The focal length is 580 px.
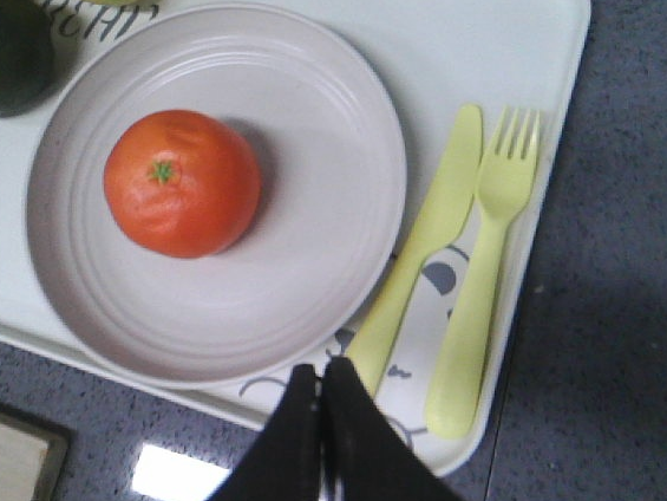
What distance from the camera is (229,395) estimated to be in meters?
0.287

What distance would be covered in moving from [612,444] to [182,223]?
0.211 m

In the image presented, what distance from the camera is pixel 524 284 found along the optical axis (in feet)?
0.915

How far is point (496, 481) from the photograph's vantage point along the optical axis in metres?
0.264

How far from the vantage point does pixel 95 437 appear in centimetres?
29.9

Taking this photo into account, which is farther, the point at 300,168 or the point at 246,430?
the point at 300,168

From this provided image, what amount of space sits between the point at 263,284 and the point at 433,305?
0.283 feet

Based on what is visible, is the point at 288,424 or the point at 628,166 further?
the point at 628,166

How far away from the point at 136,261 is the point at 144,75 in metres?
0.109

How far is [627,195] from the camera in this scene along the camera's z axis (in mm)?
280

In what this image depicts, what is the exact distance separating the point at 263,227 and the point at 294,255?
0.023m

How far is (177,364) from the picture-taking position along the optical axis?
11.05 inches

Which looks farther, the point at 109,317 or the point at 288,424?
the point at 109,317

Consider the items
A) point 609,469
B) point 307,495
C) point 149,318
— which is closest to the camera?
point 307,495

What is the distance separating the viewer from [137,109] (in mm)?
333

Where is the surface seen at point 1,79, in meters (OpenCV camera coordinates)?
(-0.175, -0.090, 0.304)

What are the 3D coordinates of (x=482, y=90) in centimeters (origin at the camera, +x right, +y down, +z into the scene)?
(7.5, -8.1, 29.8)

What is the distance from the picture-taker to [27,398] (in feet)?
1.014

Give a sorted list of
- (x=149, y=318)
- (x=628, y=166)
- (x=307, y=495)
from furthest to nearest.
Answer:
(x=149, y=318) → (x=628, y=166) → (x=307, y=495)

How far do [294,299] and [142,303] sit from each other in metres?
0.084

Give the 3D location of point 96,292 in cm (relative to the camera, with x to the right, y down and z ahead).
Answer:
(-12.4, 2.2, 30.3)

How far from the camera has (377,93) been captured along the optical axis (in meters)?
0.303

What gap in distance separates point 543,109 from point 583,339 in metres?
0.111
